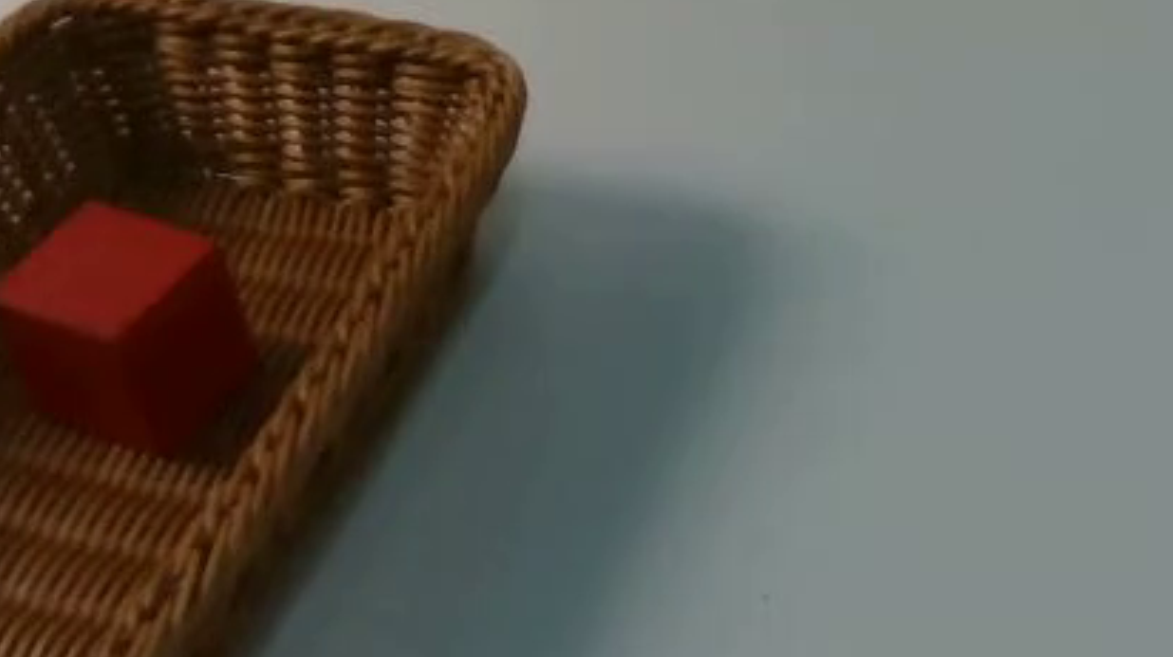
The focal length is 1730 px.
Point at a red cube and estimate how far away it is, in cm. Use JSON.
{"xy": [121, 325], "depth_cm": 51.2}
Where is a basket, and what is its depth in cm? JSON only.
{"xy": [38, 581], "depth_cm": 51.0}
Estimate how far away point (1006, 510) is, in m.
0.523
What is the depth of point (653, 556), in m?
0.519
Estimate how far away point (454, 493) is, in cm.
54.1
